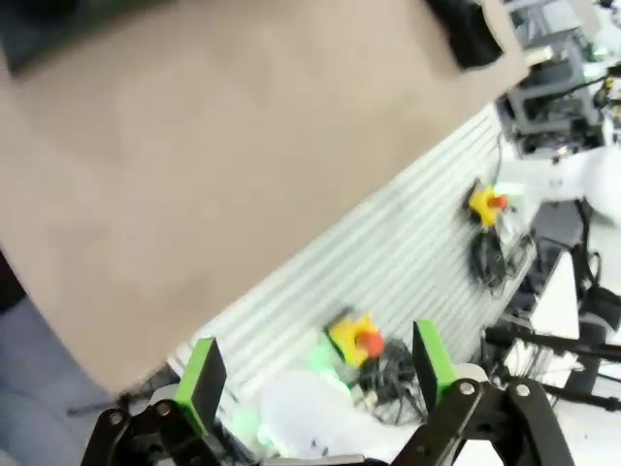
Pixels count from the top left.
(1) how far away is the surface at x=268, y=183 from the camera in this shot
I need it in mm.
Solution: 425
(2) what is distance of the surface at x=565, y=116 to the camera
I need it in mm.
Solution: 2153
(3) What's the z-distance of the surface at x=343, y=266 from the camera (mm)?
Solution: 659
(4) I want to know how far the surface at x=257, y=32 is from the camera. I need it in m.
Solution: 0.402
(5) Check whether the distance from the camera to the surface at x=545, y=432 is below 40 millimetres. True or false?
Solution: false
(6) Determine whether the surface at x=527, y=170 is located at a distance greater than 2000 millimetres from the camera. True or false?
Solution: false
